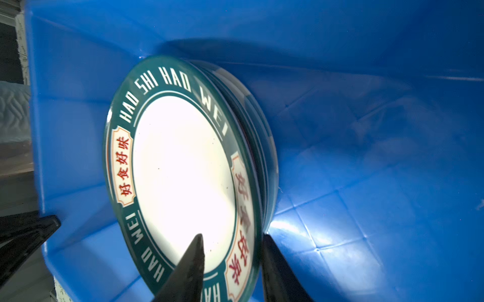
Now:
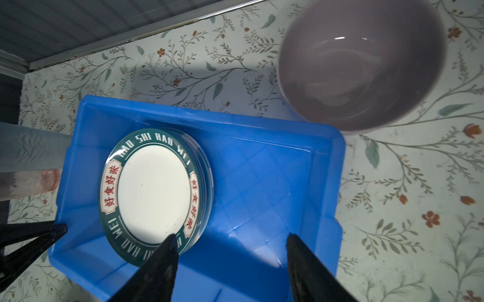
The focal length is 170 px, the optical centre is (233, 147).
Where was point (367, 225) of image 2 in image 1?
out of view
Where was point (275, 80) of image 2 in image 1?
out of view
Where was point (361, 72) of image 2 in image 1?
out of view
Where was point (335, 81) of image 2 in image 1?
out of view
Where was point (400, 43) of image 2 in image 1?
out of view
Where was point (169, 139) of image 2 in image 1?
[190, 78]
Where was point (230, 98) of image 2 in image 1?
out of view
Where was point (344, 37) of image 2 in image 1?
out of view
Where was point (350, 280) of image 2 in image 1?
out of view
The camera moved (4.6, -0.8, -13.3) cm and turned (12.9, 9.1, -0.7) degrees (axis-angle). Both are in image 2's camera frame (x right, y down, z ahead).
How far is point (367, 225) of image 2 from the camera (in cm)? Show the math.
In image 1: out of view, so can't triangulate
Estimated depth: about 21.6 cm
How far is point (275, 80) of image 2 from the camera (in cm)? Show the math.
In image 1: out of view, so can't triangulate
Estimated depth: about 27.0 cm
